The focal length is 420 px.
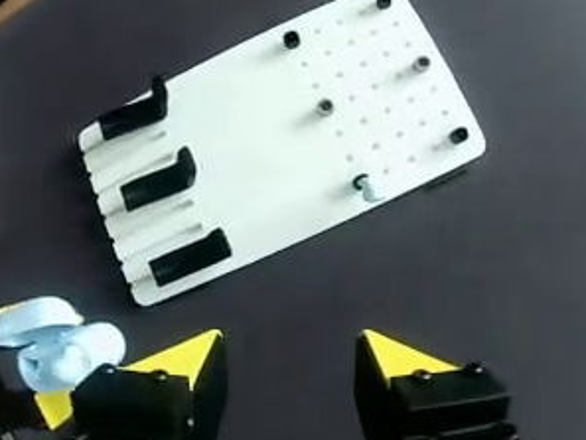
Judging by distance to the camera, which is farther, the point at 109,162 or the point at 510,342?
the point at 109,162

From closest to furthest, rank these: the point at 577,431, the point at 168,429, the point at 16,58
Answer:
the point at 168,429 → the point at 577,431 → the point at 16,58

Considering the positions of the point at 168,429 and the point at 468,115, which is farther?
the point at 468,115

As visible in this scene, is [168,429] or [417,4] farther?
[417,4]

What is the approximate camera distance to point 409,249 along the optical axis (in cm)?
29.8

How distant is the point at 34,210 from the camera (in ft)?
1.111

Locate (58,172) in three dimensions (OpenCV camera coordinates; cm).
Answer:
(-21.3, -3.9, 33.5)

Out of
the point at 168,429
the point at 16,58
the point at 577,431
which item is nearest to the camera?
the point at 168,429

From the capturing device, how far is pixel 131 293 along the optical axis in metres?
0.326

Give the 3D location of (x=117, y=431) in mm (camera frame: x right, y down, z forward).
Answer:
(-38, 46, 77)

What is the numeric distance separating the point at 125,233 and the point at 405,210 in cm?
21.8

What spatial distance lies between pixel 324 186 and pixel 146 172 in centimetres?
13.9

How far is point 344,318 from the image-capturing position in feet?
0.998

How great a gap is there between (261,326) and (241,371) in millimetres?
43

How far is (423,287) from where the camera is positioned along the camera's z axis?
0.297 m

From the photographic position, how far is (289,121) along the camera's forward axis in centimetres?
30.1

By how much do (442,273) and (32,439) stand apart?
0.444 m

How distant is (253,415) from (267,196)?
0.178m

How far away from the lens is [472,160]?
291mm

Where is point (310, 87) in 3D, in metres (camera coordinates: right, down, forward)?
(0.013, -0.098, 0.299)

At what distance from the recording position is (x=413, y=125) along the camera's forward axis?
29.1cm

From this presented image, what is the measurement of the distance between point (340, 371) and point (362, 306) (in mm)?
55

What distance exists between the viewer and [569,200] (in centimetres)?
28.1
